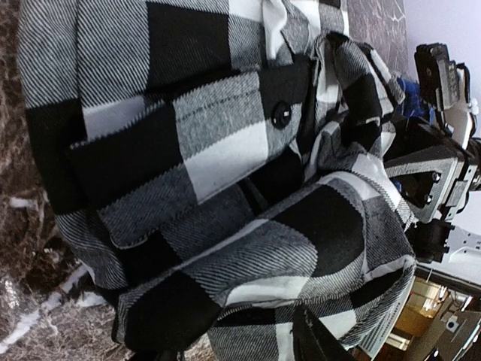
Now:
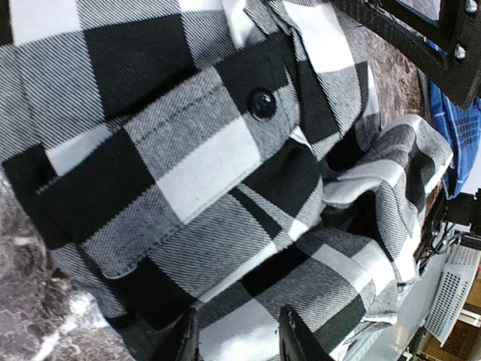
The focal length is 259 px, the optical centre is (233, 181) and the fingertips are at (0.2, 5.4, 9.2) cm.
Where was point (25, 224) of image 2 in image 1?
[27, 184]
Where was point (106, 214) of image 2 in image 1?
[132, 183]
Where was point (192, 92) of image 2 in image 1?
[233, 89]
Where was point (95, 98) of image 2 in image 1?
[143, 69]
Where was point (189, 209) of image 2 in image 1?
[206, 191]
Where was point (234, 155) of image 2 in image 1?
[250, 152]
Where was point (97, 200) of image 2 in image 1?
[128, 167]
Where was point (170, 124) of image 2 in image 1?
[206, 111]
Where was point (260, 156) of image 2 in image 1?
[267, 157]
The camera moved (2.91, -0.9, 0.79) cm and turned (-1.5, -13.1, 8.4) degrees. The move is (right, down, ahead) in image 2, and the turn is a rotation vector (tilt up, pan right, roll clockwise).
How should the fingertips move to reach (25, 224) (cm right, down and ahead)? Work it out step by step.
In image 1: (27, 184)
Lens distortion: too large to triangulate
Estimated depth ≈ 8.0 cm
Right of the camera ≈ -8.4 cm
Down from the camera ≈ 1.7 cm
From the fingertips = (right, down, depth) − fingertips = (-8.4, 1.7, 8.0) − (0.2, 5.4, 9.2) = (-8.6, -3.7, -1.2) cm
Would closing now pinch that exact spot? no
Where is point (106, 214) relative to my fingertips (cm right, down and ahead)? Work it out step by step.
In image 1: (132, 183)
Lens distortion: too large to triangulate
Estimated depth ≈ 8.0 cm
Right of the camera ≈ -4.3 cm
Down from the camera ≈ 1.1 cm
From the fingertips = (right, down, depth) − fingertips = (-4.3, 1.1, 8.0) − (0.2, 5.4, 9.2) = (-4.5, -4.3, -1.2) cm
Would closing now pinch that exact spot? no
